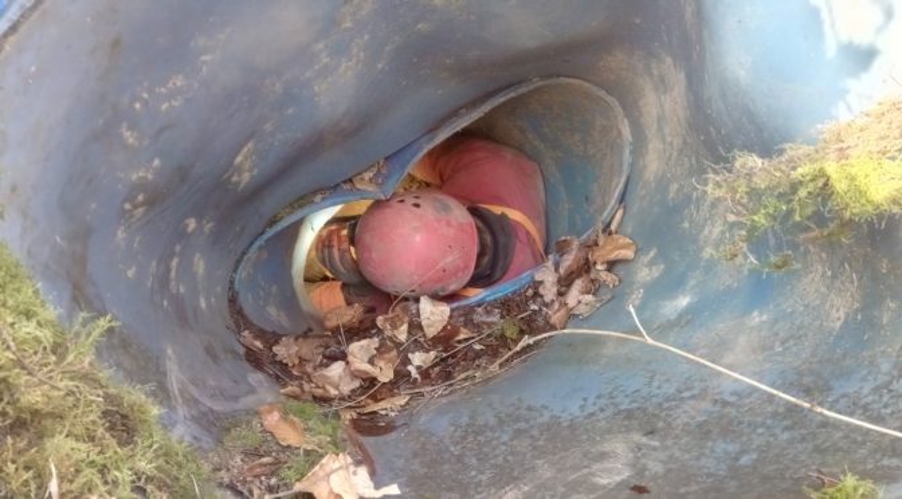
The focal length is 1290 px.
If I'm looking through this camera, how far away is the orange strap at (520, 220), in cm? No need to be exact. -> 269
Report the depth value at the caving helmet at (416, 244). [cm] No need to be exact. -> 243
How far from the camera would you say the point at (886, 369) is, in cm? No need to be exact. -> 177
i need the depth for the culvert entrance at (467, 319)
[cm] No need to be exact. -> 248
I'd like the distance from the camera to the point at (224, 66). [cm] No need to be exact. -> 184
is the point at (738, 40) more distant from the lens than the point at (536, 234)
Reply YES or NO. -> NO
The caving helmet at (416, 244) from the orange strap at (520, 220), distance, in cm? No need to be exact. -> 33
